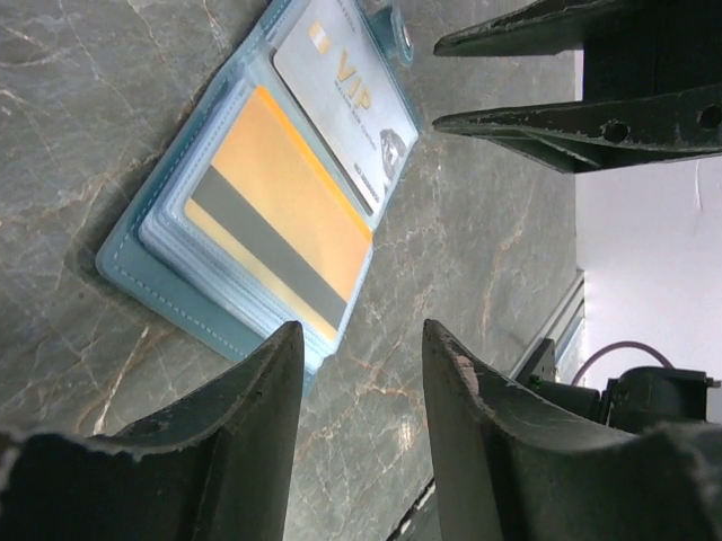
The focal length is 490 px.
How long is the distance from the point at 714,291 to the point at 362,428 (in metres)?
0.570

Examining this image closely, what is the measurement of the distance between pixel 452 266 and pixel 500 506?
10.48 inches

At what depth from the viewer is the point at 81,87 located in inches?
4.99

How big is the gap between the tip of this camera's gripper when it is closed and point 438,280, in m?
0.164

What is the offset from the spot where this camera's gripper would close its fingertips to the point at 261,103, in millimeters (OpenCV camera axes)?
(-33, -74, 10)

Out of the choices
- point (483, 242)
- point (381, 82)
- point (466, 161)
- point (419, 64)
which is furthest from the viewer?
point (483, 242)

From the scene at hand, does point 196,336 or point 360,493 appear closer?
point 196,336

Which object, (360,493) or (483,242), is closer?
(360,493)

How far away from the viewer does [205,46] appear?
156 millimetres

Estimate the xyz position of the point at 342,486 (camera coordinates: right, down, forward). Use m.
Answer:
(-0.009, 0.103, 0.232)

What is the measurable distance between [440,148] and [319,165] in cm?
13.3

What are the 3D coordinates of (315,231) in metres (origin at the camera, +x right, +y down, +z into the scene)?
(-0.017, -0.015, 0.185)

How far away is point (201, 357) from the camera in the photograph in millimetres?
162

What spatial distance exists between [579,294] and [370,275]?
0.527 m

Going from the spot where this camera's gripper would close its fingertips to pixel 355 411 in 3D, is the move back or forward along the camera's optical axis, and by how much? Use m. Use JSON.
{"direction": "forward", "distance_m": 0.089}

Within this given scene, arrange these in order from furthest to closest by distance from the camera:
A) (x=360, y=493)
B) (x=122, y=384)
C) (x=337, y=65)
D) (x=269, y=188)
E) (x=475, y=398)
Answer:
(x=360, y=493) > (x=337, y=65) > (x=269, y=188) > (x=122, y=384) > (x=475, y=398)

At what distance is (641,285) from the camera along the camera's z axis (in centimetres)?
64.8

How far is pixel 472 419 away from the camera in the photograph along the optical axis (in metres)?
0.077

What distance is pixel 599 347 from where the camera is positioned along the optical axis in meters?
0.707

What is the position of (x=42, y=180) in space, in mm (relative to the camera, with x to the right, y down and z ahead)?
(-79, -22, 120)

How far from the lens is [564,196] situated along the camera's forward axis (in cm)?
56.8

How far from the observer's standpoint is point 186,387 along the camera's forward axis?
6.23 inches

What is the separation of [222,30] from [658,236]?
622mm

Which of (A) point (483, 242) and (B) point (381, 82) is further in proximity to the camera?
(A) point (483, 242)

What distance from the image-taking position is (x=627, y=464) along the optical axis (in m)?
0.037

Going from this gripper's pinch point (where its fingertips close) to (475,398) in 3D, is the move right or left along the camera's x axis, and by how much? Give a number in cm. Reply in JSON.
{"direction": "right", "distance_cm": 2.0}

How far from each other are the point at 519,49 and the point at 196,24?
0.479 ft
